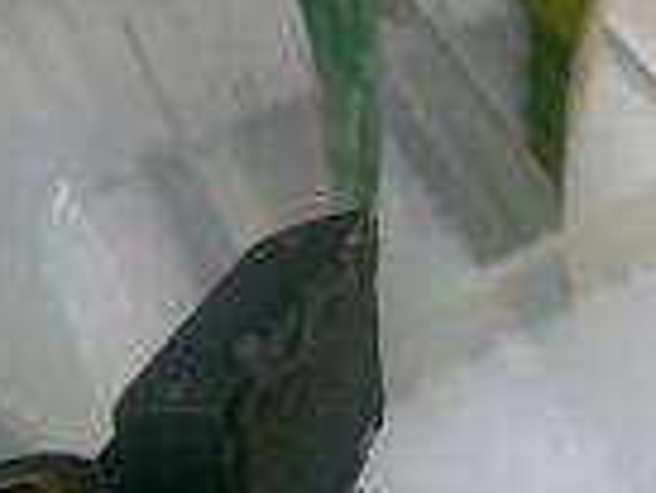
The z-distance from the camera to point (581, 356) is 31 cm.
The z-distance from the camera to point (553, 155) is 26 cm.
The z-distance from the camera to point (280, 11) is 36 cm.
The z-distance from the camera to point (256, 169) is 37 cm.
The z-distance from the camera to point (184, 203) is 37 cm.
